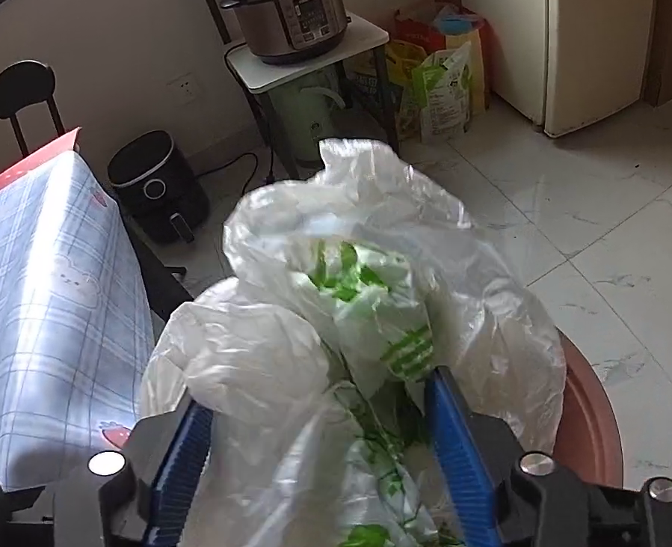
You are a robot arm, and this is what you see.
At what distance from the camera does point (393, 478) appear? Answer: Its depth is about 10.6 centimetres.
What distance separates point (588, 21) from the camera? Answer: Close to 97.5 centimetres.
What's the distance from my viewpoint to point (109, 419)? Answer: Point (109, 419) sits about 26.7 centimetres away.
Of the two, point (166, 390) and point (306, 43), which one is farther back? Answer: Point (306, 43) lies farther out.
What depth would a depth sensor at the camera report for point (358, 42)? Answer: It's about 105.7 centimetres away.
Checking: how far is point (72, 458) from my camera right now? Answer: 22.5 centimetres.
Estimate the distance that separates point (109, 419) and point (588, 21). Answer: It's about 134.5 centimetres.
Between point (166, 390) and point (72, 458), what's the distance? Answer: Looks like 17.7 centimetres.
